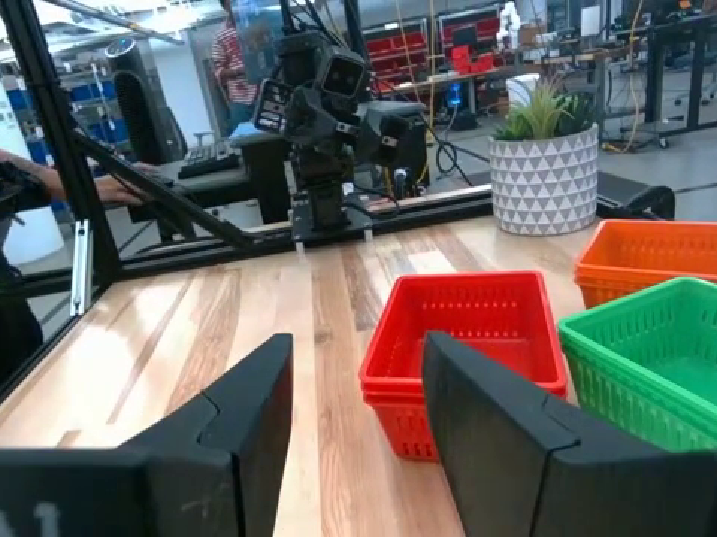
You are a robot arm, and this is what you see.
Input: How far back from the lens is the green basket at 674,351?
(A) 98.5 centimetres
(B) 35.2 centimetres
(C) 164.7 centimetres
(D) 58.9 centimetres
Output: (B) 35.2 centimetres
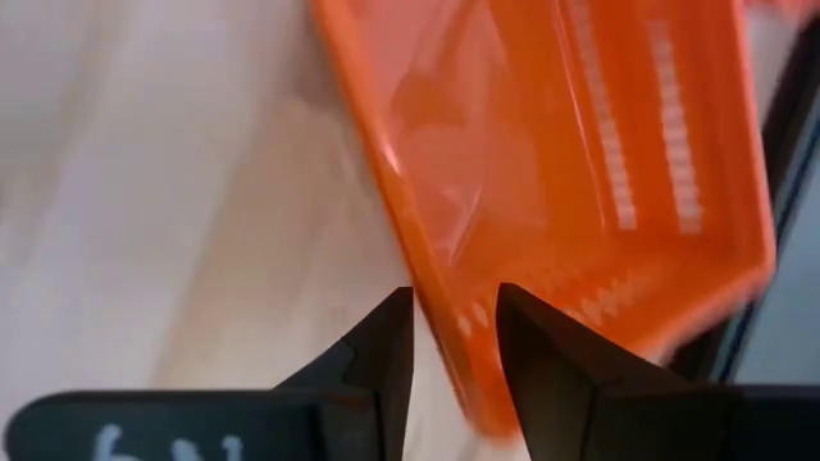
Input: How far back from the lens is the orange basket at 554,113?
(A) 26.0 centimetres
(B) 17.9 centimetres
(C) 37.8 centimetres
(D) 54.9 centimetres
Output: (B) 17.9 centimetres
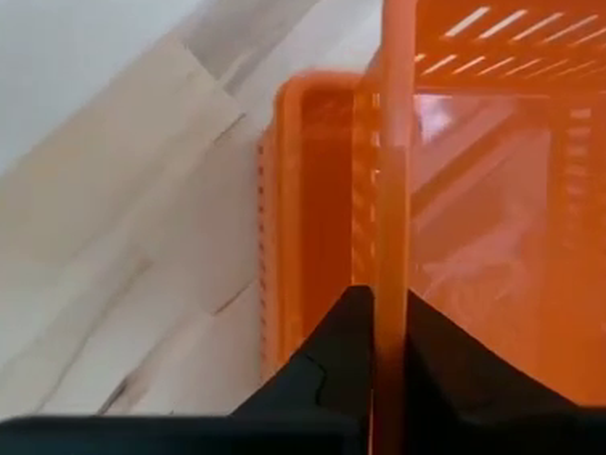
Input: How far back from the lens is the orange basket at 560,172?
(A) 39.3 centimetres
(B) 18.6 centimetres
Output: (B) 18.6 centimetres
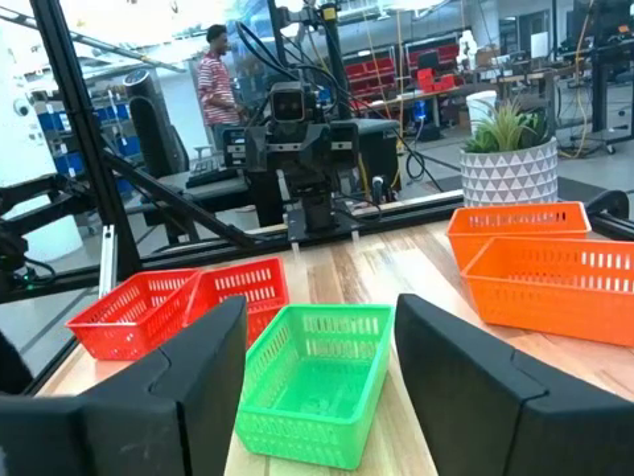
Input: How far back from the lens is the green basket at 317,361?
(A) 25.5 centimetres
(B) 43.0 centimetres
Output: (B) 43.0 centimetres
